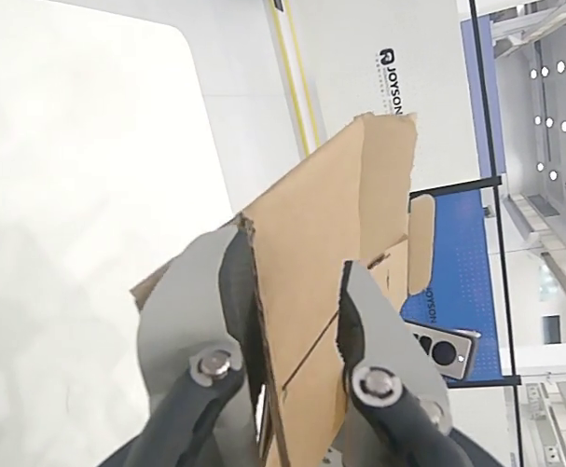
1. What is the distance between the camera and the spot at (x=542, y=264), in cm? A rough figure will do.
580 centimeters
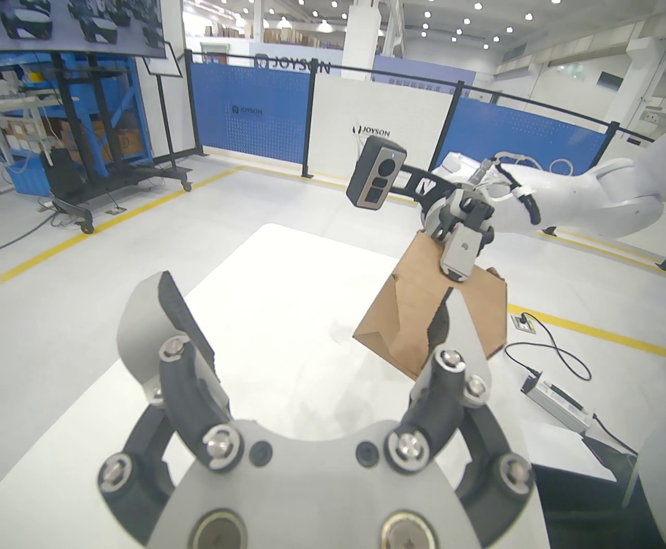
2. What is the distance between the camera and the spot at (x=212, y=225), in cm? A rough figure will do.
191 centimeters
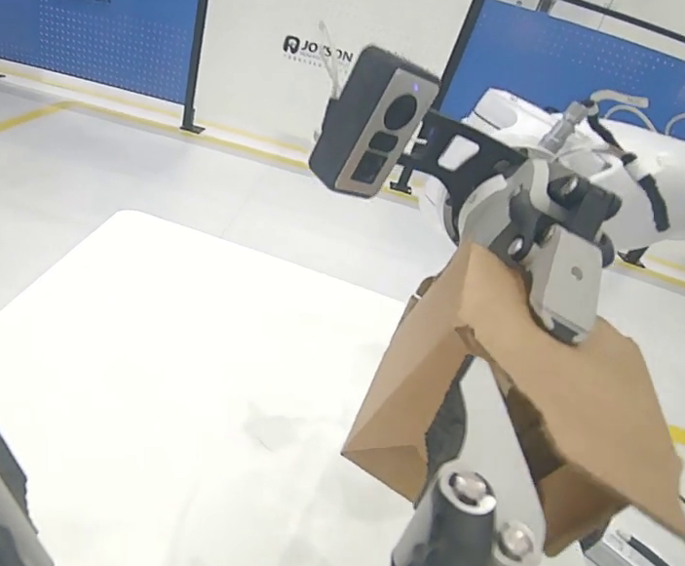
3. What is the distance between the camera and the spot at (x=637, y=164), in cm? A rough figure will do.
30 centimeters
